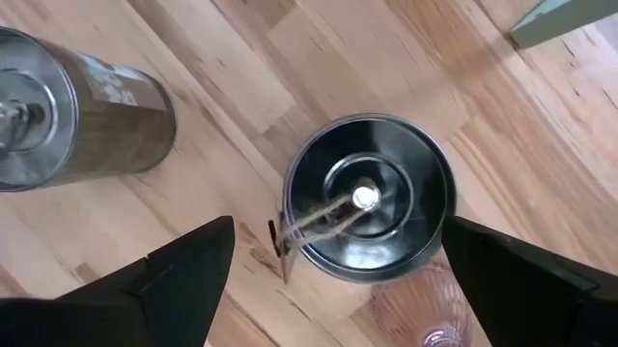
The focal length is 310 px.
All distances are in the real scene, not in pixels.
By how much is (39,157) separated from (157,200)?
0.311 feet

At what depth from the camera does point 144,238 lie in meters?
0.24

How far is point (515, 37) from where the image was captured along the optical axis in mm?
205

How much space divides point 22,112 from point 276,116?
0.446 feet

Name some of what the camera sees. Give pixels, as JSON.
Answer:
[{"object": "silvery tagged jar", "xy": [372, 197]}]

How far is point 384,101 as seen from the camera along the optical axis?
0.22m

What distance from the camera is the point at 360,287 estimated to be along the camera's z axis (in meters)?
0.24

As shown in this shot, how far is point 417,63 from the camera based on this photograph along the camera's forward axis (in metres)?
0.21

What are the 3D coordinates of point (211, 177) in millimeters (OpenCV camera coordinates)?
(-77, 3, 233)

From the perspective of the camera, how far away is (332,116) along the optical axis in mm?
222

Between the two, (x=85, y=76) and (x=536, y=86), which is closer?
(x=85, y=76)

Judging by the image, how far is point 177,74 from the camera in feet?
0.74

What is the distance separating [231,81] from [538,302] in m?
0.21

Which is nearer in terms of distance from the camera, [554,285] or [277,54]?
[554,285]

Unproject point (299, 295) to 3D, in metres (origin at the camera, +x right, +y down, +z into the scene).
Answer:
(-0.012, 0.094, 0.241)

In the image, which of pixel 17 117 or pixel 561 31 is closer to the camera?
pixel 17 117

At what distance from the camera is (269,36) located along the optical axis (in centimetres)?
21.9

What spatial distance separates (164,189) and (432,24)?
226 mm
